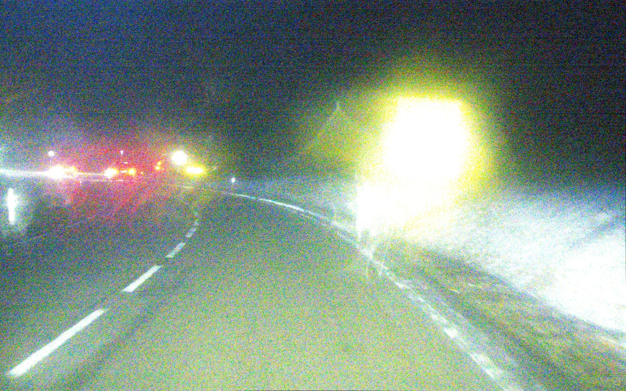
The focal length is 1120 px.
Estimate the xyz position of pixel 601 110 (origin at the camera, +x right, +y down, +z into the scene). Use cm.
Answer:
(614, -171, 2362)

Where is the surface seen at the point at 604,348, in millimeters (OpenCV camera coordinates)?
(2433, 1294, 9266)

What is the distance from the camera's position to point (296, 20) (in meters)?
26.8

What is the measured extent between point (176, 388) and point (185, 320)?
12.3 ft

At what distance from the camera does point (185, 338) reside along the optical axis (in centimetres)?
1035

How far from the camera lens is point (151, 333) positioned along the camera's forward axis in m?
10.8

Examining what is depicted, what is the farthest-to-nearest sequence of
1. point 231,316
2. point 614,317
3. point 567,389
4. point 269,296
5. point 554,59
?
point 554,59, point 269,296, point 231,316, point 614,317, point 567,389

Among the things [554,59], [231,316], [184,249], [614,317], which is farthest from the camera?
[554,59]

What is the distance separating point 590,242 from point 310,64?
12.6 m

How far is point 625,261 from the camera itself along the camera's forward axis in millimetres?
12701

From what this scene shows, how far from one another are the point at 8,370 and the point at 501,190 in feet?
64.2

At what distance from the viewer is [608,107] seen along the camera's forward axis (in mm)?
25893

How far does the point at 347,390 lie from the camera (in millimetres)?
7876

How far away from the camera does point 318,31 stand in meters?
26.9

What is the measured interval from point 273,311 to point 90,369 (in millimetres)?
3843

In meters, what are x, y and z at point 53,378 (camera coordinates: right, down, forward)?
(-1.93, 1.39, 8.36)

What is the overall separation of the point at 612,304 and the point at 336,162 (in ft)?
53.1

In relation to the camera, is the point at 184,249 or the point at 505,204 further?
the point at 505,204

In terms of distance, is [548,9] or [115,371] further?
[548,9]

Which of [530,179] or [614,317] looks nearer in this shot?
[614,317]

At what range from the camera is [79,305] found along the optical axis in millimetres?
12884

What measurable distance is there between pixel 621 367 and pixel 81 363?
13.8 feet

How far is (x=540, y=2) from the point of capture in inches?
1027
